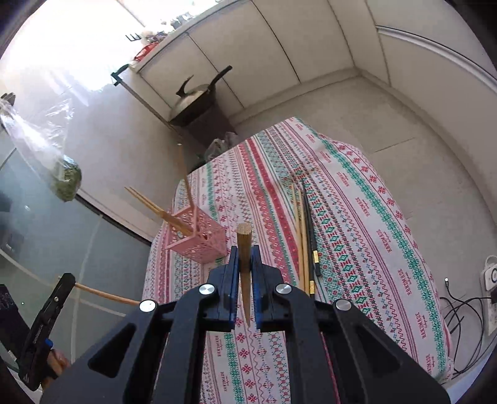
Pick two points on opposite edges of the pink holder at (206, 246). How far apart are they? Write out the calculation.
Real span ≈ 9.2 cm
Opposite edges: (188, 258), (208, 215)
Span in pixels = sqrt((208 - 188)^2 + (258 - 215)^2) = 47 px
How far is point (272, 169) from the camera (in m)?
0.41
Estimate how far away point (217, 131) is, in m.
0.98
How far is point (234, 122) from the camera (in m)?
1.20
